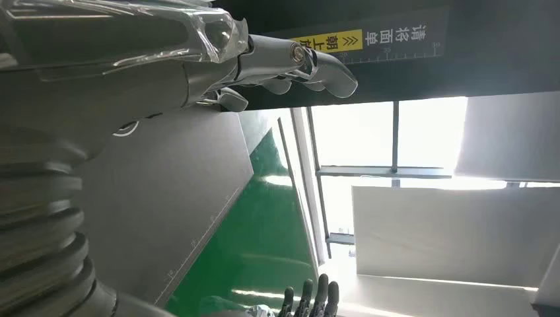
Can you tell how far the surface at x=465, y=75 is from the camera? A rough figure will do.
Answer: The depth is 30 cm.
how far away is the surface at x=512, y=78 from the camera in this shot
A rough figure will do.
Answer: I'd estimate 29 cm.
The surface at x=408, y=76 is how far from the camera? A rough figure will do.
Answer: Around 32 cm.
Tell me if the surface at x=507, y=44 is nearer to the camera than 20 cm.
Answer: no
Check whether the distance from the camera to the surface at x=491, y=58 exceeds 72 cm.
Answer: no
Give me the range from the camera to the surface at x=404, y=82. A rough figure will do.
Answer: Roughly 32 cm.
